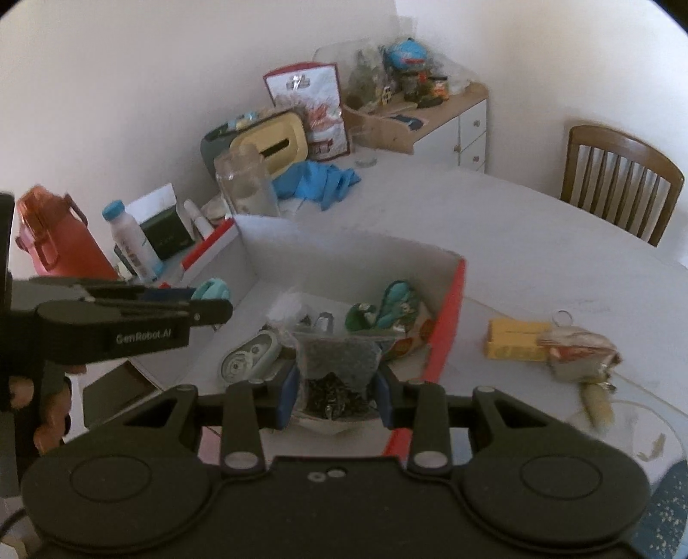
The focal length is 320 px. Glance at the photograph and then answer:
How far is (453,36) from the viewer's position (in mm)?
811

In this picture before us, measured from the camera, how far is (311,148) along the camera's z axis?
0.657 metres

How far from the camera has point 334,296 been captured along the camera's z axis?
1.253 ft

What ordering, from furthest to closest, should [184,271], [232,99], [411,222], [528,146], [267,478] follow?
[528,146] > [232,99] > [411,222] > [184,271] > [267,478]

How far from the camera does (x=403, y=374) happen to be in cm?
30.5

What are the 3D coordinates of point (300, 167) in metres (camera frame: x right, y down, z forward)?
(-0.070, -0.239, 0.573)

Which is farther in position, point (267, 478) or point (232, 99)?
point (232, 99)

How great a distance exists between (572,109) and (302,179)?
94.8 cm

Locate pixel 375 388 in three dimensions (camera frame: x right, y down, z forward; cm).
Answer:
(1.5, 3.7, 12.2)

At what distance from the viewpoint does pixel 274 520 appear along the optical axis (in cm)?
4.1

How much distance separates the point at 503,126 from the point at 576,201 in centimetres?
38.2

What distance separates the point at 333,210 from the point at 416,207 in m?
0.140

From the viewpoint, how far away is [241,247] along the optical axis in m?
0.398

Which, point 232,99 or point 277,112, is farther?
point 232,99

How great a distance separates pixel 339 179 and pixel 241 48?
0.447 meters

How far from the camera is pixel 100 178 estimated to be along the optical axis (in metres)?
0.491

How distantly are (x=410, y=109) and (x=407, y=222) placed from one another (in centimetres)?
53.5

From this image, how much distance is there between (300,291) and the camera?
0.411 m

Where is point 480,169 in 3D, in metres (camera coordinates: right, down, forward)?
(0.541, -0.469, 1.066)

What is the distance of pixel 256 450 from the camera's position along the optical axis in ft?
0.195

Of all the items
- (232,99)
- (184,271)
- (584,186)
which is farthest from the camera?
(584,186)

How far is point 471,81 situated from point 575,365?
1.093 meters
